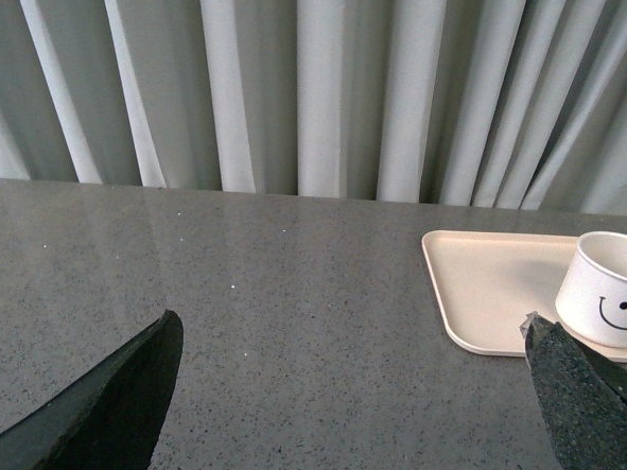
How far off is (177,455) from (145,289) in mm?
220

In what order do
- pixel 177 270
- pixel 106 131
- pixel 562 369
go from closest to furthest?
1. pixel 562 369
2. pixel 177 270
3. pixel 106 131

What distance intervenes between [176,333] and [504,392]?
35.6 centimetres

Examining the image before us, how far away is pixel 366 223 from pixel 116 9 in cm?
43.5

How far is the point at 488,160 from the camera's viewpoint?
2.110 ft

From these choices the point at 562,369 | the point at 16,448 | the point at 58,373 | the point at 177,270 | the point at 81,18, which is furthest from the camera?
the point at 81,18

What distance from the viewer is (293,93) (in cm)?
63.4

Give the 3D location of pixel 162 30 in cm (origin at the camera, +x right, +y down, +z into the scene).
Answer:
(-20.9, -28.4, 58.4)

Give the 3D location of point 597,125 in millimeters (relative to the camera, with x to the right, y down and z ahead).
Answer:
(412, -158, 610)

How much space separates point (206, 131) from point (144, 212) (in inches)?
6.48

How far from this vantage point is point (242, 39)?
561 mm

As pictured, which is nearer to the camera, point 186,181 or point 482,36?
point 482,36

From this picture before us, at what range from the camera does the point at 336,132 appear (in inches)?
24.61

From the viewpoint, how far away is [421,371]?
0.386 metres

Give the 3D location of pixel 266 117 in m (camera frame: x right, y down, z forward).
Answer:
(-0.072, -0.181, 0.652)

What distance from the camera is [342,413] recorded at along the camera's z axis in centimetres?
34.7

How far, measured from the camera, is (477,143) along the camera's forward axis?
2.043ft

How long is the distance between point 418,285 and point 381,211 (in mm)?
191

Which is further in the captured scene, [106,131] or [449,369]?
[106,131]

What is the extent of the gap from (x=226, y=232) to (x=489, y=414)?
396 mm

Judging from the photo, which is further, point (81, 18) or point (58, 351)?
point (81, 18)

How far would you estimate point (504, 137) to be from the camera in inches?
24.00

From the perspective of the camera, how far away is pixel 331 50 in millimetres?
556
